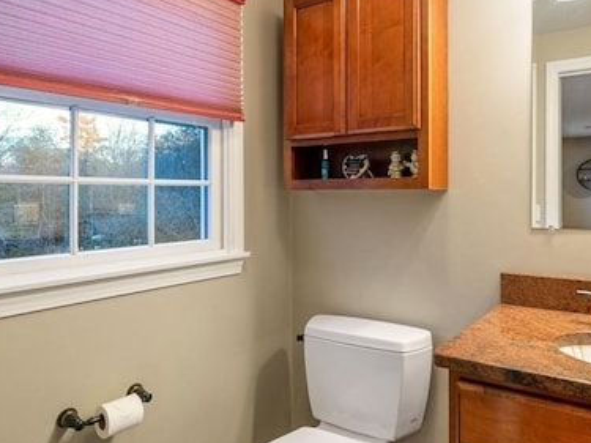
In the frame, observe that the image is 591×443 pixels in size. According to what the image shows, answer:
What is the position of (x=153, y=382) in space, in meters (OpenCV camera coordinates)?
(-0.47, 0.54, 1.68)

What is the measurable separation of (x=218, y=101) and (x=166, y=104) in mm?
228

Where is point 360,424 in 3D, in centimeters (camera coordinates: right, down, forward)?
(25, 74, 169)

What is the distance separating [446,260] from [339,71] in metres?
0.82

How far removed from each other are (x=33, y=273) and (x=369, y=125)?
114 cm

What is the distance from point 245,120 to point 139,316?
2.78ft

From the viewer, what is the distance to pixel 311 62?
1.77m

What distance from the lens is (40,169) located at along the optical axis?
57.0 inches

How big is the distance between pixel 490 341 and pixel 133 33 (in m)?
1.42

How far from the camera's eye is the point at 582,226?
136 centimetres

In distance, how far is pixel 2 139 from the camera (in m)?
1.38

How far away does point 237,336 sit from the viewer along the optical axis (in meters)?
1.96

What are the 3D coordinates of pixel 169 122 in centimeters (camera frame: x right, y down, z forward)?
(-46, -38, 176)

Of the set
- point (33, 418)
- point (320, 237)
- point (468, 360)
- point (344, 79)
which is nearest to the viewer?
point (468, 360)

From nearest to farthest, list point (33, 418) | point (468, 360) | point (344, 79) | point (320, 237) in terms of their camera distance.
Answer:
point (468, 360) → point (33, 418) → point (344, 79) → point (320, 237)

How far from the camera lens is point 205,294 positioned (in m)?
1.84

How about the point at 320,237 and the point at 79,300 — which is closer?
the point at 79,300

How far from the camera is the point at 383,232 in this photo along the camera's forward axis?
1848mm

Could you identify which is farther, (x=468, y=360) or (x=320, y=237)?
(x=320, y=237)

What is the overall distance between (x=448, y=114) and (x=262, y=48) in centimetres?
87

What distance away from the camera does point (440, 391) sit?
1.72 meters

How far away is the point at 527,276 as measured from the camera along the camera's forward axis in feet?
4.77

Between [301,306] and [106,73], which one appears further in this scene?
[301,306]
